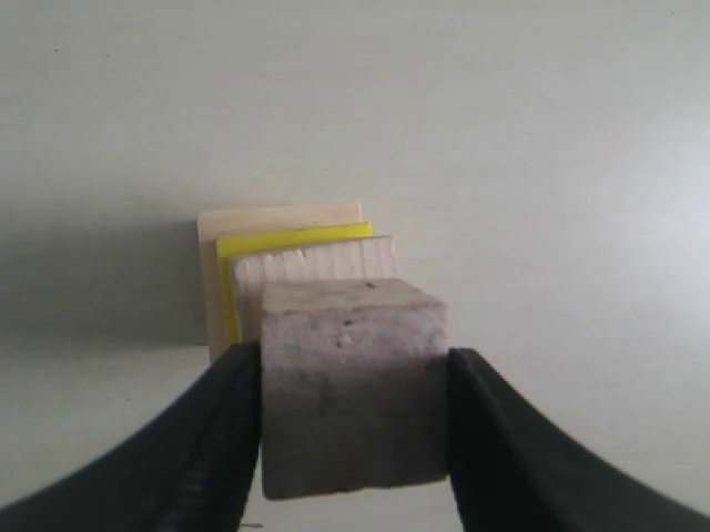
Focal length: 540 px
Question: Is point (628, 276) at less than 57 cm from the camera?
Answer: yep

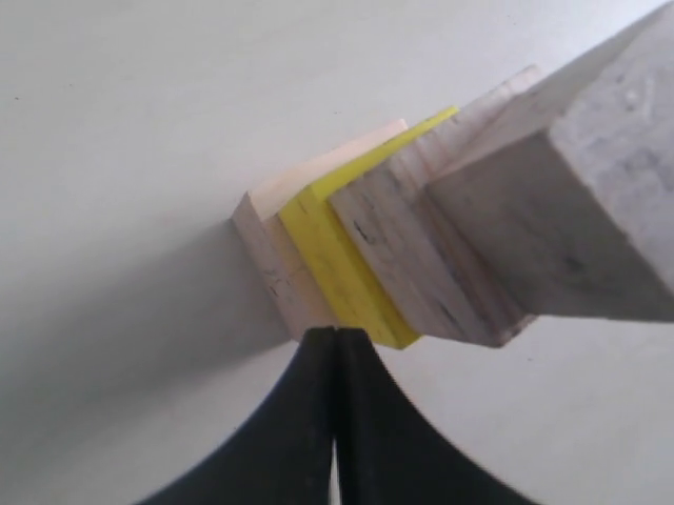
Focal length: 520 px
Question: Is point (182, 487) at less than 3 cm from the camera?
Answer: nope

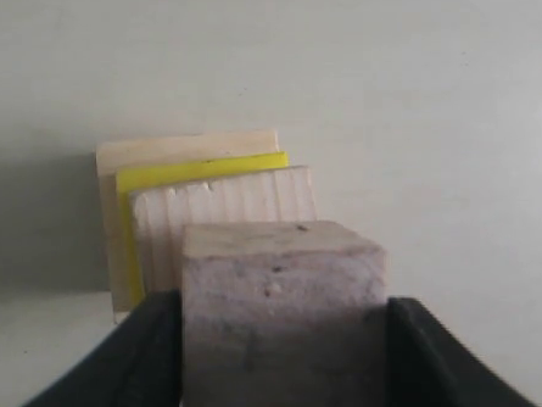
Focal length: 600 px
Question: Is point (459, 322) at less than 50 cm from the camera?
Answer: yep

